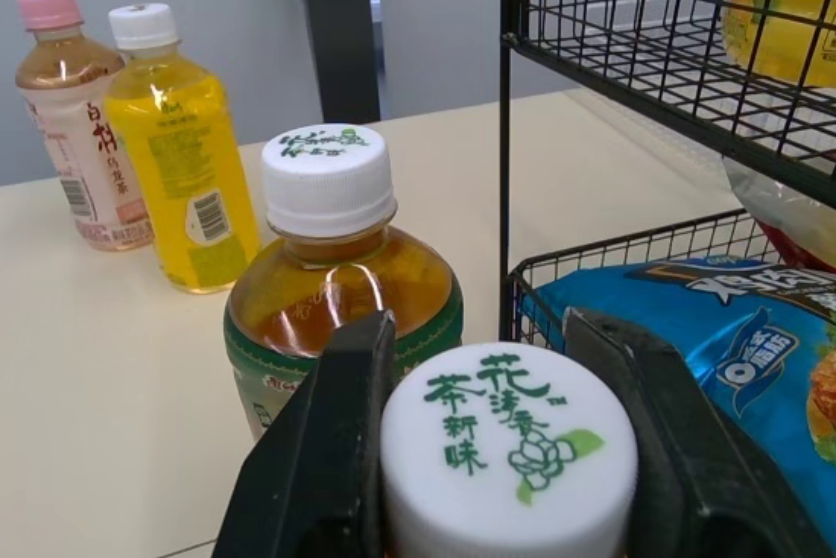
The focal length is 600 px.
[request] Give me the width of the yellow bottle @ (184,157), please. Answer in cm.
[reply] 5.3 centimeters
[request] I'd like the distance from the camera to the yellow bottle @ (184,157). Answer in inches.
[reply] 11.9 inches
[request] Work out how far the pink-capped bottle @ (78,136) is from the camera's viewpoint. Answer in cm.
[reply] 34.8 centimeters
